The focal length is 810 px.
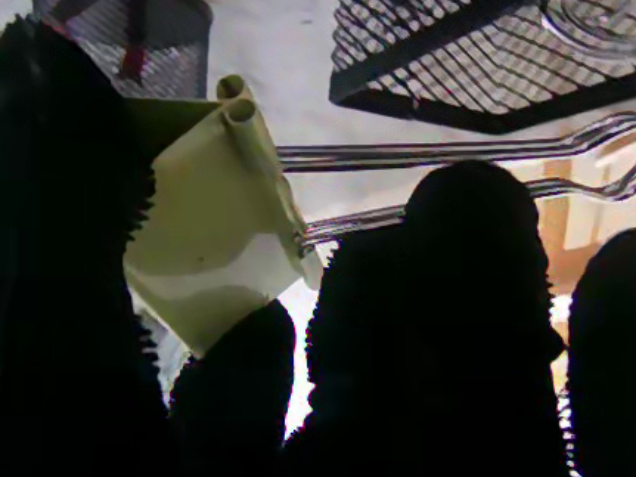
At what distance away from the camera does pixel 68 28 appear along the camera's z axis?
37.6cm

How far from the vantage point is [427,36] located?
158mm

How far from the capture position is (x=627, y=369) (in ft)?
0.336

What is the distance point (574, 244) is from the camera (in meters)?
0.519

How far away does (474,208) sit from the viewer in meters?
0.108

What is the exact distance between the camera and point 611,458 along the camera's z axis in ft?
0.333

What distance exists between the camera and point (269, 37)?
41.7 cm
